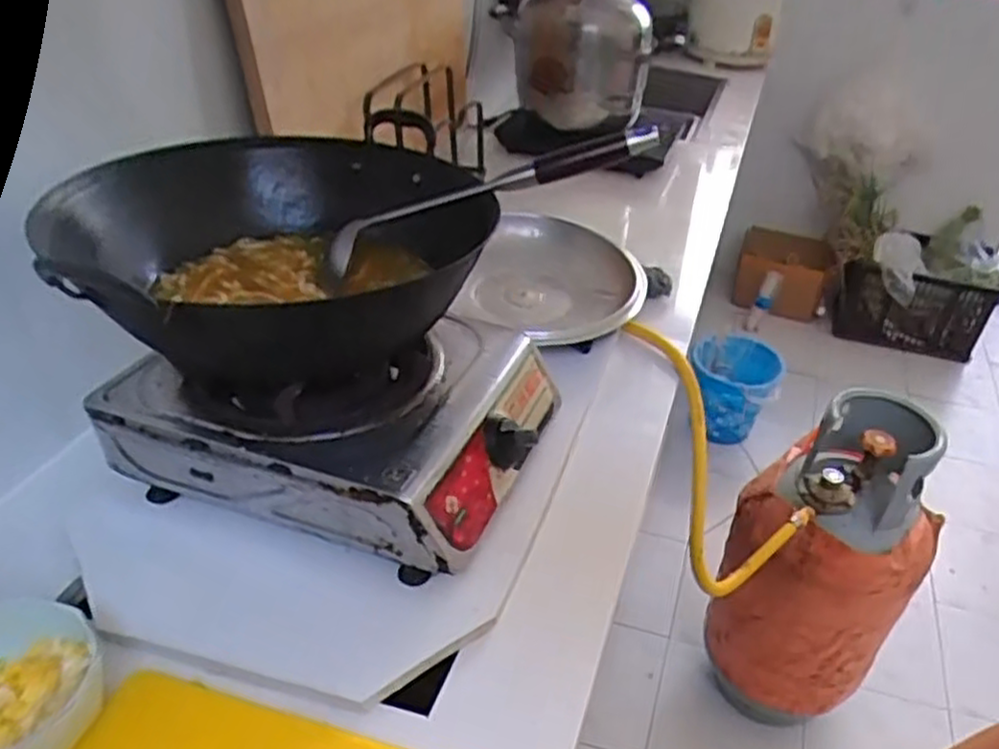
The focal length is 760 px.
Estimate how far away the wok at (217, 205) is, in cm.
68.6
